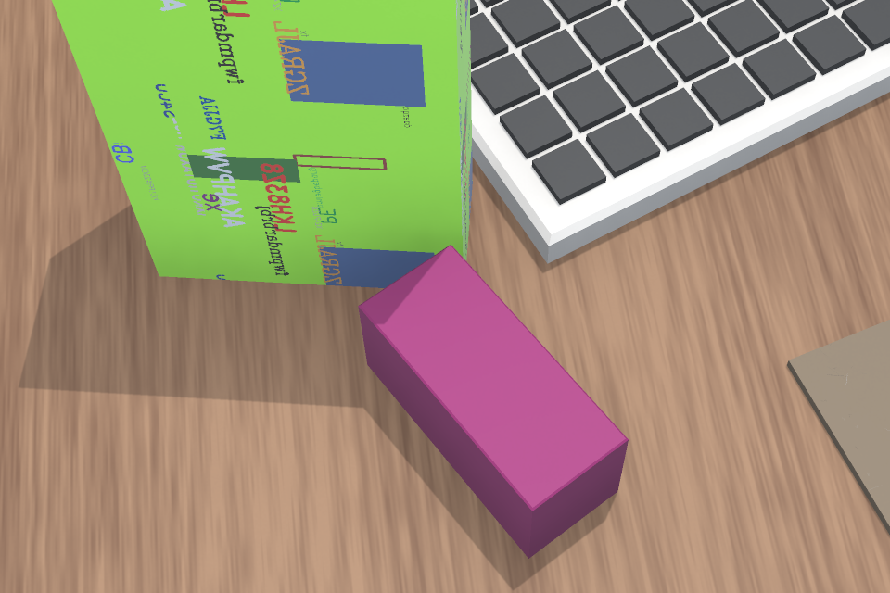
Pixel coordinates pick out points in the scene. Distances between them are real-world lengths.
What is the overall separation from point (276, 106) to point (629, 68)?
5.39 inches

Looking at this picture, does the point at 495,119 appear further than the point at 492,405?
Yes

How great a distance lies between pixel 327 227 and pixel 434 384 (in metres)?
0.059

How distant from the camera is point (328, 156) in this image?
37.1cm

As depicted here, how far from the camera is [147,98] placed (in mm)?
355

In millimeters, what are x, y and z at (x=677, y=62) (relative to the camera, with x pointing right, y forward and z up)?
(72, 447, 72)

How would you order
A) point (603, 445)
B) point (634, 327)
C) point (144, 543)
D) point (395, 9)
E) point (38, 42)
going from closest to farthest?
point (395, 9)
point (603, 445)
point (144, 543)
point (634, 327)
point (38, 42)

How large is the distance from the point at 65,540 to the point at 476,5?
0.207 m

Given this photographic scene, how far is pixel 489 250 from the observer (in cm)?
43.5

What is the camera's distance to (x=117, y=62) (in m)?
0.344

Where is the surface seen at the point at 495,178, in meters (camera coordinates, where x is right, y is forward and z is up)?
(0.015, 0.438, 0.036)

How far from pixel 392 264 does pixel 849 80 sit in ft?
0.505

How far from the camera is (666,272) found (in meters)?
0.430

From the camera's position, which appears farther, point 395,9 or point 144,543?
point 144,543

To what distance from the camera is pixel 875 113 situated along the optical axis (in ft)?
1.498

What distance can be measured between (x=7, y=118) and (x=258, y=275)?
0.347 ft

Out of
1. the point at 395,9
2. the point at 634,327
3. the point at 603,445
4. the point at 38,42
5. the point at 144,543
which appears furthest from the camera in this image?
the point at 38,42

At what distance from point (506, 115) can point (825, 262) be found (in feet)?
0.344

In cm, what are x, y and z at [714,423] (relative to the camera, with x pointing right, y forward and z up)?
(7.5, 40.5, -3.6)

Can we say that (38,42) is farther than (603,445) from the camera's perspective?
Yes

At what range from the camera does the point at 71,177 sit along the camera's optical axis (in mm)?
452

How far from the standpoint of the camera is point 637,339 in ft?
1.374

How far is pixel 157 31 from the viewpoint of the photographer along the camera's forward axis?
0.333 meters
